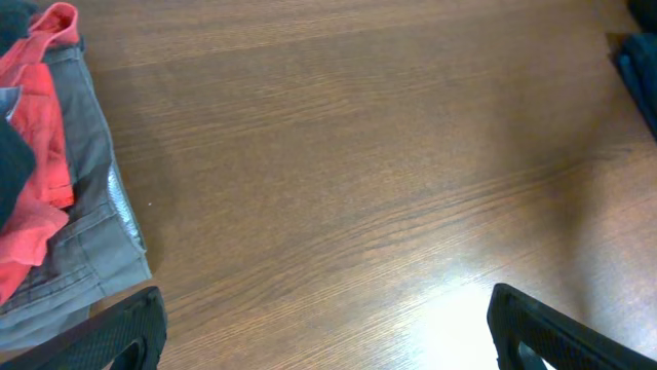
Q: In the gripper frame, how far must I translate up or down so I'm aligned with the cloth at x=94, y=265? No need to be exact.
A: Down: 92 millimeters.
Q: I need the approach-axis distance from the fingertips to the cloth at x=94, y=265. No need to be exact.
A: 127 millimeters.
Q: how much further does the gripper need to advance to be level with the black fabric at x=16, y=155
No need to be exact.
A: 143 millimeters.
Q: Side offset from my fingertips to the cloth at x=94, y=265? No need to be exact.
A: Left: 178 millimeters.
